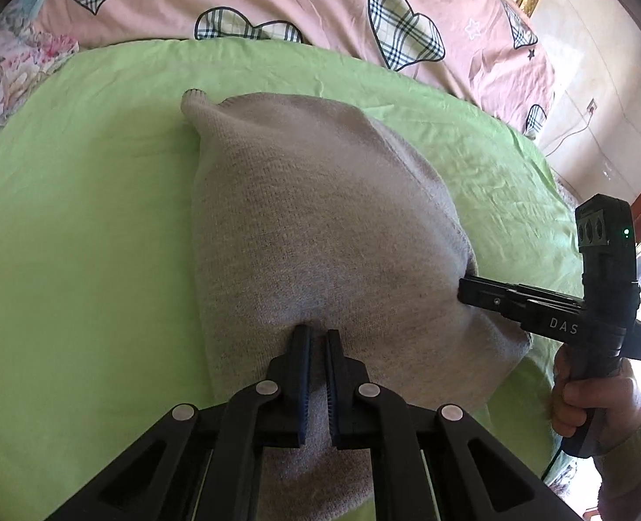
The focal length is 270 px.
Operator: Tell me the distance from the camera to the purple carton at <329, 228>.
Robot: The camera can't see the purple carton from here.
